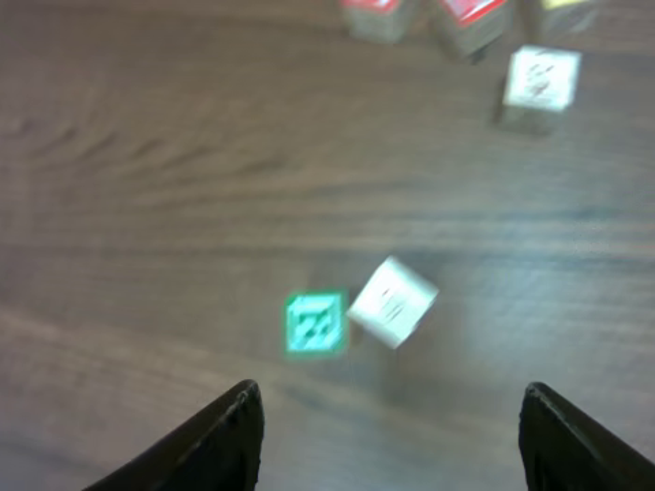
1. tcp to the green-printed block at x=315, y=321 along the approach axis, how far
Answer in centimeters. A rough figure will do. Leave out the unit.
11
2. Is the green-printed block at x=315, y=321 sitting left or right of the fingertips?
left
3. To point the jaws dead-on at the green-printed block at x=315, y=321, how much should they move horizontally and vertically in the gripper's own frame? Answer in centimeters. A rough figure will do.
left: 4; down: 5
